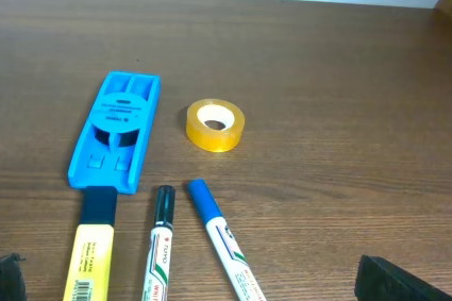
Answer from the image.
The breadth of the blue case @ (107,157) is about 6 cm.
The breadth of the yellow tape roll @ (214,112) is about 5 cm.
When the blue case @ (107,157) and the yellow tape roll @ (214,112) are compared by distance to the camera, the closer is the blue case.
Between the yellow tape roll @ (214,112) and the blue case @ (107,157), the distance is 11 cm.
